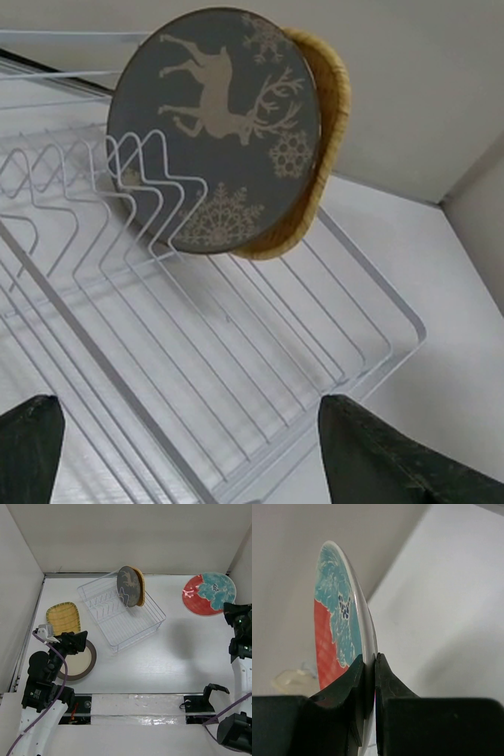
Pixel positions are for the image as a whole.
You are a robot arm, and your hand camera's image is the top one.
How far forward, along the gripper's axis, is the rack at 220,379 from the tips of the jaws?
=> 0.221 m
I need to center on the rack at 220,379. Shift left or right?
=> Right
